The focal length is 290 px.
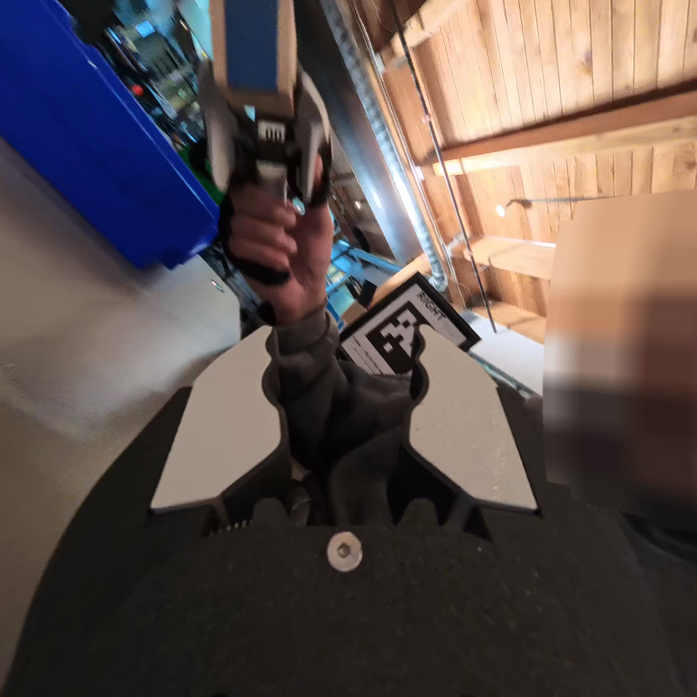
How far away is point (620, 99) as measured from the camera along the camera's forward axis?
208.9 centimetres

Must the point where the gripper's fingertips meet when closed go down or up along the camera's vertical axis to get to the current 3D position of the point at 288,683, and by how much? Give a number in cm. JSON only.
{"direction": "down", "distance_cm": 5.2}

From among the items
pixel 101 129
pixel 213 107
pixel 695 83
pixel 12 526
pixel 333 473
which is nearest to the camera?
pixel 12 526

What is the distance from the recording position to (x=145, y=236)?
0.31 metres

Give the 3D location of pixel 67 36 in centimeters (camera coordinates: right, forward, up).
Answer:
(-22.5, 23.5, 25.1)

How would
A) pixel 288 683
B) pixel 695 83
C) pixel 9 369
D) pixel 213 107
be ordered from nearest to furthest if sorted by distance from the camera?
pixel 288 683 → pixel 9 369 → pixel 213 107 → pixel 695 83

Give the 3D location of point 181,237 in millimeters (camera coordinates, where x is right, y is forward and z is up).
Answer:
(-179, 314, 119)

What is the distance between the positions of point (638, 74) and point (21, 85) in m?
3.19

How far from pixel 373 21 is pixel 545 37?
6.635ft

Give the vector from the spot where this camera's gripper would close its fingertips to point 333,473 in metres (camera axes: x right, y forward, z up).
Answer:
(-0.017, 0.228, -0.169)

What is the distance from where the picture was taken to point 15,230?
0.648 ft

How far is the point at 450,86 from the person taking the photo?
312.2 centimetres

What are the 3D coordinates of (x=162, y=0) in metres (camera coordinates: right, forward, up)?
(-2.923, 4.585, 5.449)

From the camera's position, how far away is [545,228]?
3.32 meters

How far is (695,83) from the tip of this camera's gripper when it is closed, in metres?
3.09

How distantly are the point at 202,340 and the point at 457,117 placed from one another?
4193 millimetres

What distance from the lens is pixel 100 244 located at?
28.6cm

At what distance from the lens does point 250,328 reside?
3191mm

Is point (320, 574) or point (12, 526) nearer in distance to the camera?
point (320, 574)

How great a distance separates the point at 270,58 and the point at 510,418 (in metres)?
0.20

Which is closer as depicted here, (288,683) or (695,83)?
(288,683)

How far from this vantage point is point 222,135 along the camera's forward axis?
0.20 metres

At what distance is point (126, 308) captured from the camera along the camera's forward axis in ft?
0.83

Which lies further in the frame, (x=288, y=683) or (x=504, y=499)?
(x=504, y=499)

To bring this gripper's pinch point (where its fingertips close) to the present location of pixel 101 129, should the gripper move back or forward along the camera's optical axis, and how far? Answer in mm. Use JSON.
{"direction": "forward", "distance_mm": 120}

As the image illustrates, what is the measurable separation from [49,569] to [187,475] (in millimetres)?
24

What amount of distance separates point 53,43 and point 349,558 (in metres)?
0.41
